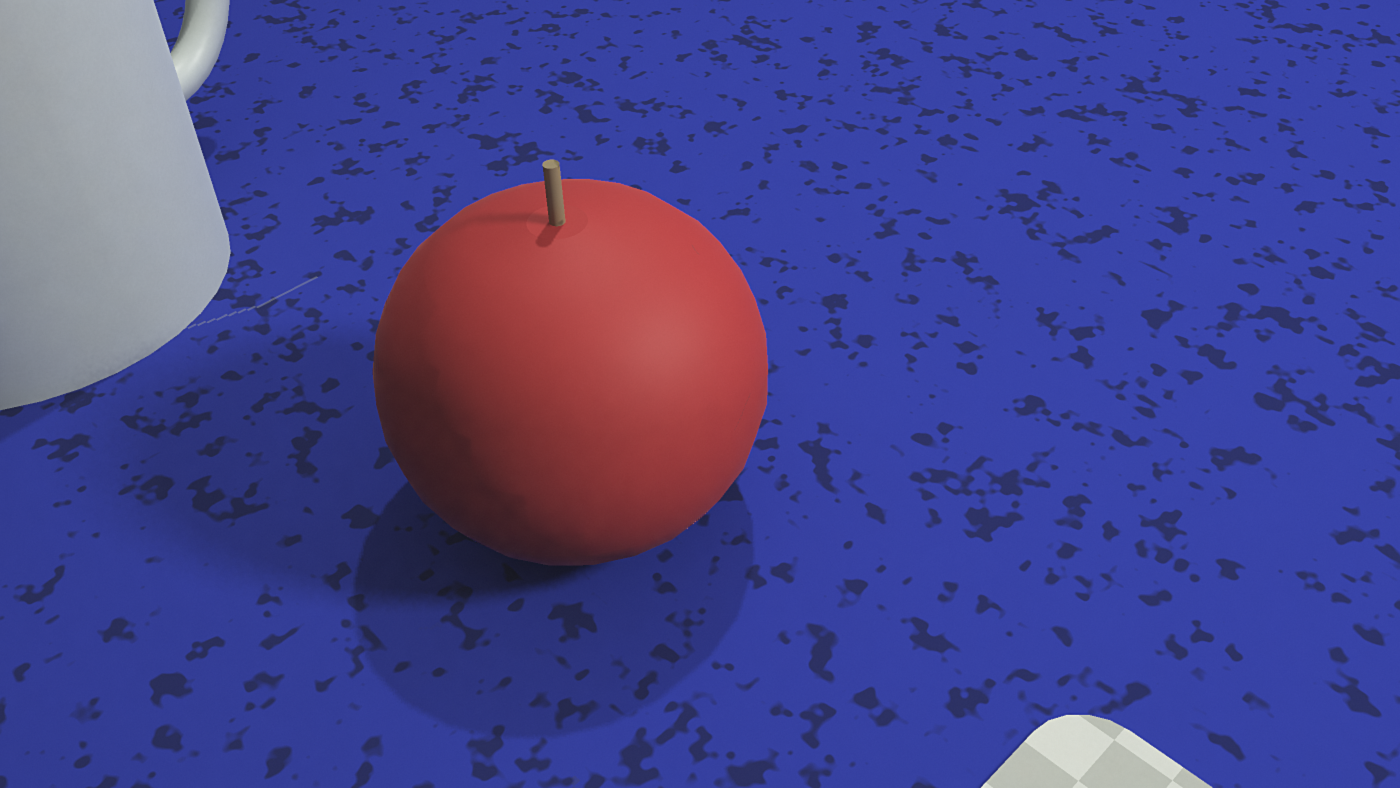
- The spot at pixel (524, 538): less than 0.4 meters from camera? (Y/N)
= Y
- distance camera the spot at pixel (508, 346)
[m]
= 0.183
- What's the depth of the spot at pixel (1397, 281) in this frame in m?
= 0.278
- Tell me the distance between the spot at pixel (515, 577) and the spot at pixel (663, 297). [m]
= 0.062
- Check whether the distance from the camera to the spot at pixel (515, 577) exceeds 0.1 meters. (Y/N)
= Y
